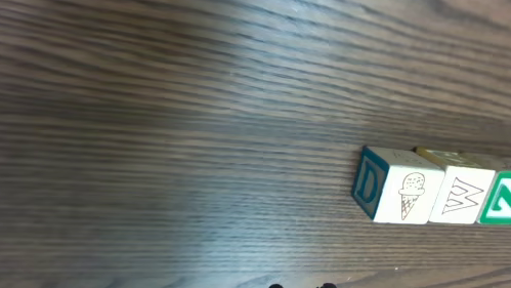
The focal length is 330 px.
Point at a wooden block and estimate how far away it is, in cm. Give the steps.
Pixel: (399, 178)
Edges: (356, 176), (436, 198)
Size in the image = √((436 - 356)² + (198 - 176)²) = 83 px
True size ≈ 4.0 cm
Distance from the camera = focal length · true size / size in the image = 330 · 4.0 / 83 = 15.9 cm
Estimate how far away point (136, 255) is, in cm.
17.0
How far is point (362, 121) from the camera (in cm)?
16.9
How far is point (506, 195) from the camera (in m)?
0.172
